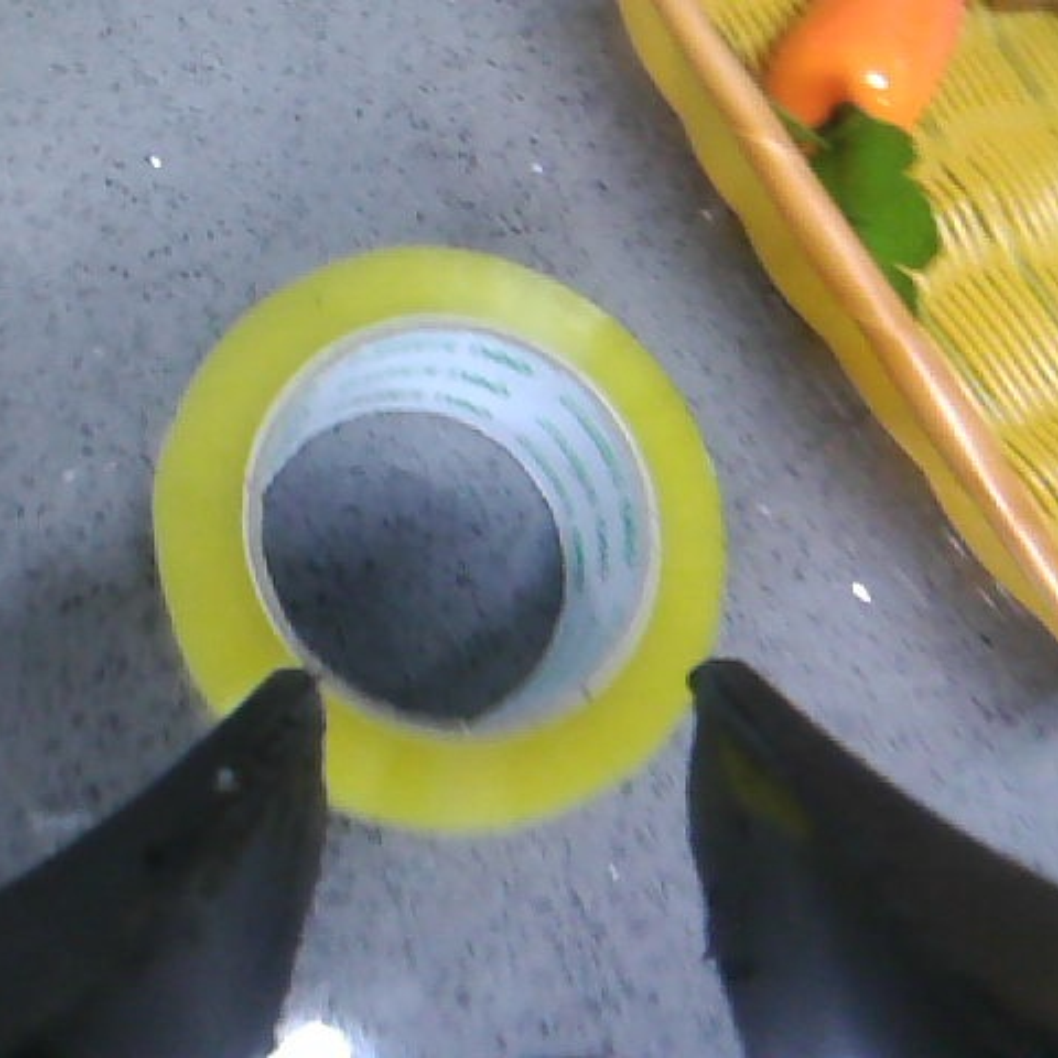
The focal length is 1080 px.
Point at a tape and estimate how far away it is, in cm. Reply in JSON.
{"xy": [459, 336], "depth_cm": 21.8}
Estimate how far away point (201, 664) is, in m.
0.185
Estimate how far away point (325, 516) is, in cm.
24.5
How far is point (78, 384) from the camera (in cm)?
23.6
